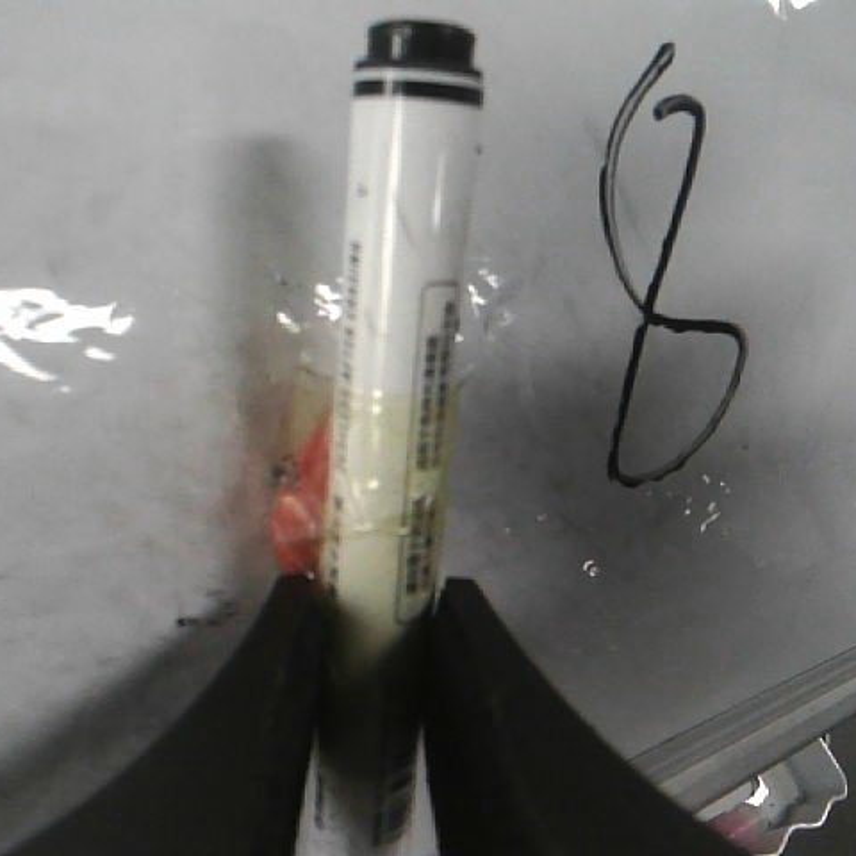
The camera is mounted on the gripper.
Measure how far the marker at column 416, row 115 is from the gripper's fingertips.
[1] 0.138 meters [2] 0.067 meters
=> 2
